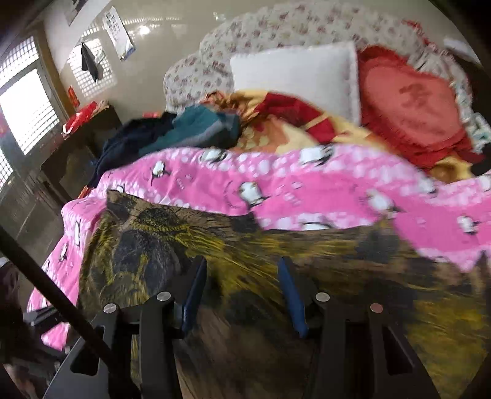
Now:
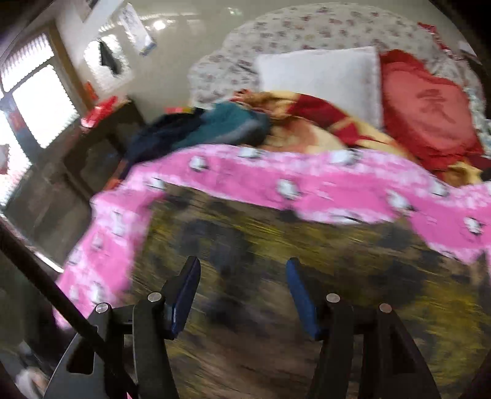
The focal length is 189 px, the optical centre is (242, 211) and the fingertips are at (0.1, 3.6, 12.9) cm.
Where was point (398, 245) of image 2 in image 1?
[381, 254]
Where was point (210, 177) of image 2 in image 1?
[170, 183]
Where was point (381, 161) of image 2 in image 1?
[359, 157]
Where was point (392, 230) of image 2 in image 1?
[372, 236]
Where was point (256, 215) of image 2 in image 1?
[204, 225]
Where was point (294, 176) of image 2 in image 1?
[259, 179]
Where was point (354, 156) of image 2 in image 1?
[328, 153]
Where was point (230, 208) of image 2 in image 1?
[174, 218]
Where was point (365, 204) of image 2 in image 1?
[339, 206]
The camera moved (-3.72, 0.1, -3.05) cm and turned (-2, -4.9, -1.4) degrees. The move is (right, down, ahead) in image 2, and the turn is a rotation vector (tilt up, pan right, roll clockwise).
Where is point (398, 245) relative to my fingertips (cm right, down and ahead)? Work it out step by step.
Match in image 1: (381, 254)
Lens distortion: too large to triangulate
Depth by eye ≈ 14.8 cm
Right of the camera ≈ 16.7 cm
Down from the camera ≈ 3.6 cm
From the fingertips = (right, down, depth) - fingertips = (16.7, 3.6, 14.8) - (0.1, 3.6, 12.9) = (16.6, 0.0, 1.9) cm
Would closing now pinch that exact spot? no
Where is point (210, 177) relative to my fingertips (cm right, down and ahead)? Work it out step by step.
Match in image 1: (170, 183)
Lens distortion: too large to triangulate
Depth by eye ≈ 34.8 cm
Right of the camera ≈ -5.8 cm
Down from the camera ≈ -6.4 cm
From the fingertips = (right, down, depth) - fingertips = (-5.8, -6.4, 34.8) - (0.1, 3.6, 12.9) = (-5.9, -10.0, 21.9) cm
Would closing now pinch that exact spot? no
